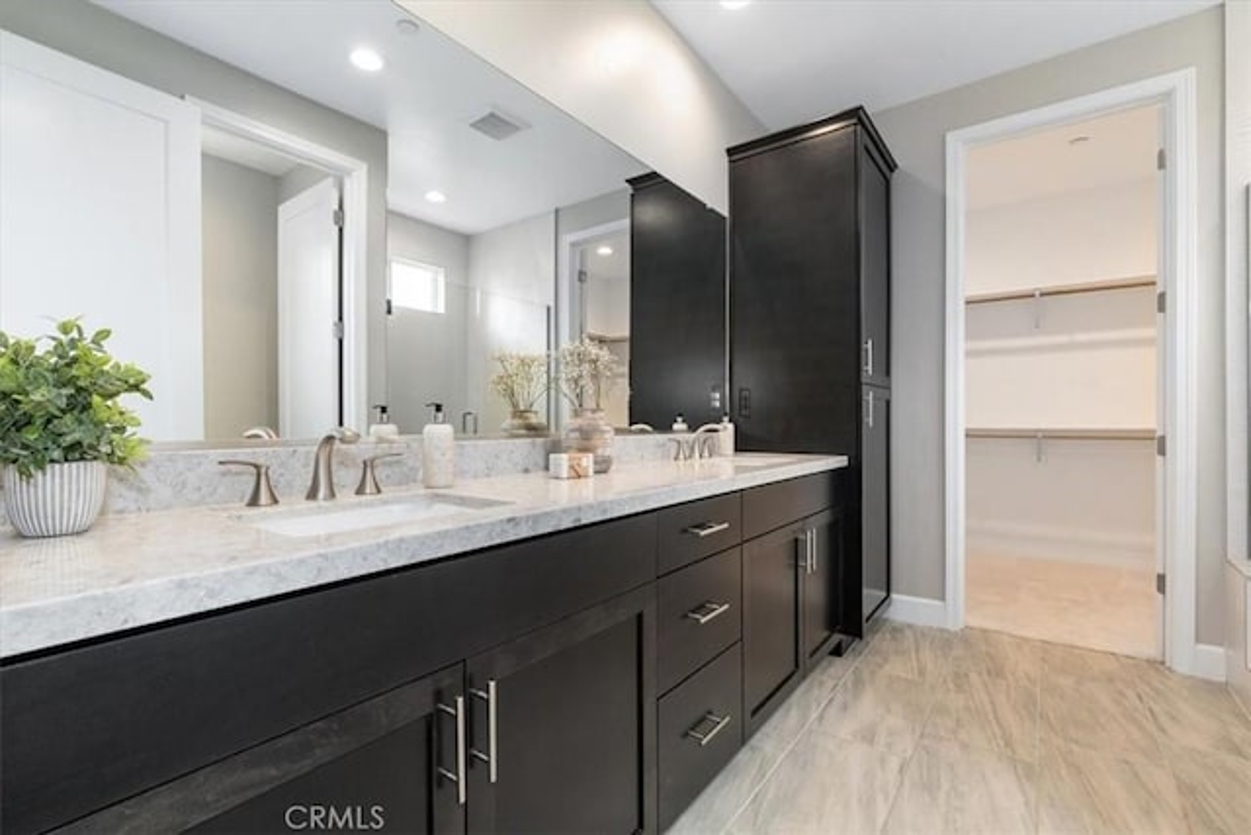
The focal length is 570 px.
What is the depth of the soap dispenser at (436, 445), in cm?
147.5
